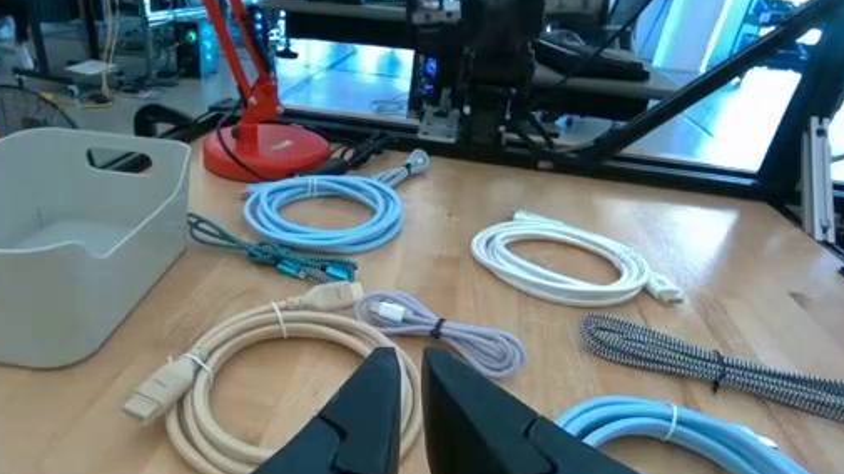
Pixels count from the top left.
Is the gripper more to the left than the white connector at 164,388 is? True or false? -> false
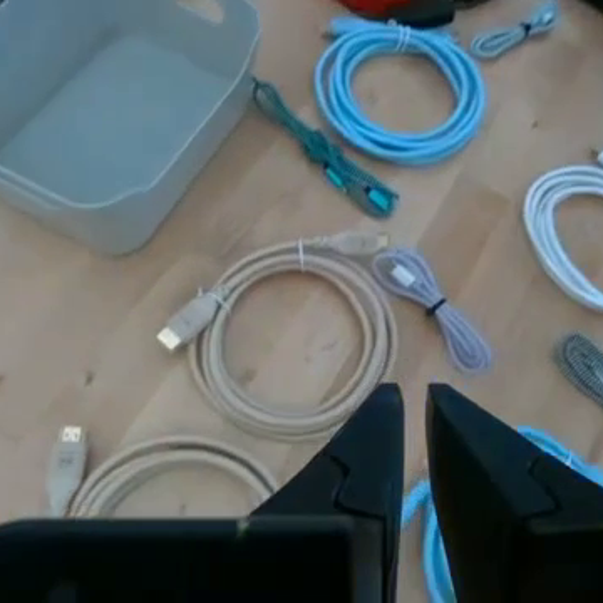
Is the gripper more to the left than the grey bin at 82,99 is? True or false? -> false
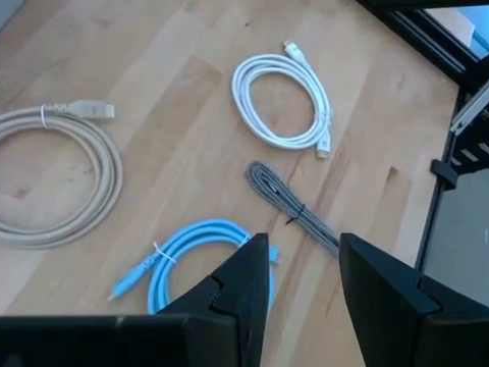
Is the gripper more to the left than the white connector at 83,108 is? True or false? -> false
